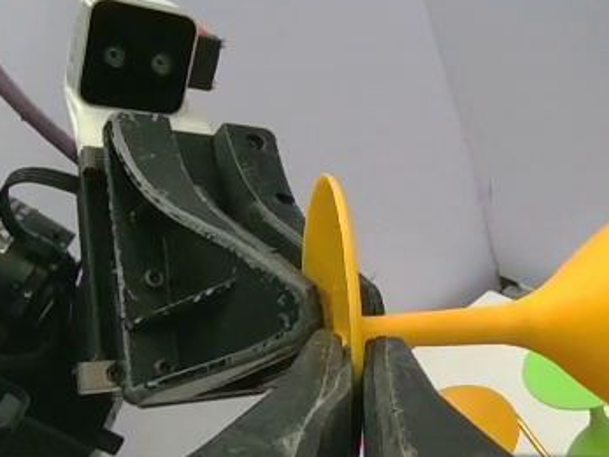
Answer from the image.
Question: What's the depth of point (x=376, y=127) in this frame?
[A] 1514 mm
[B] 906 mm
Answer: B

Question: please estimate depth for point (x=179, y=436)
[A] 1497 mm
[B] 879 mm
Answer: B

Question: Estimate depth: point (x=206, y=203).
[A] 112 mm
[B] 220 mm
Answer: B

Question: Of point (x=153, y=6) and point (x=128, y=201), which has the smaller depth?
[A] point (x=128, y=201)
[B] point (x=153, y=6)
Answer: A

Question: How far back from the lens is point (x=150, y=145)?
[A] 81 mm
[B] 404 mm
[C] 138 mm
[D] 236 mm
Answer: D

